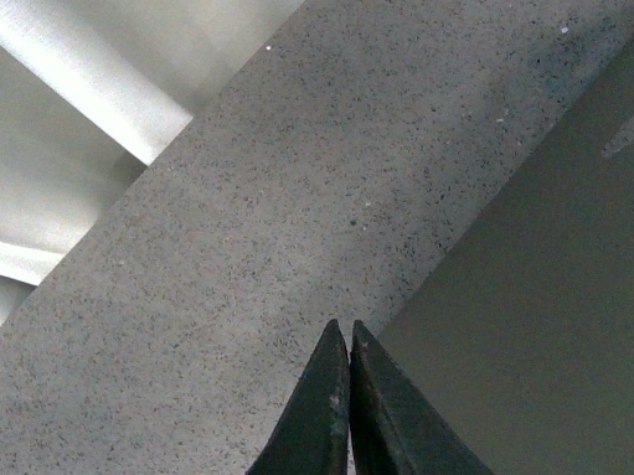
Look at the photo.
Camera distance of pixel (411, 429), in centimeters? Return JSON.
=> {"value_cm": 7.0}
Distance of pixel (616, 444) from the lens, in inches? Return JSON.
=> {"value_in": 9.3}
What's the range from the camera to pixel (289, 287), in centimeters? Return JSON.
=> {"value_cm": 31.8}
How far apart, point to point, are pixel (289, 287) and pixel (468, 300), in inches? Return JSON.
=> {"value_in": 4.3}
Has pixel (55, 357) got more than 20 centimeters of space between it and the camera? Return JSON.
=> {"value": true}
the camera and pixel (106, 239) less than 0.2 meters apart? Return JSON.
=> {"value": false}
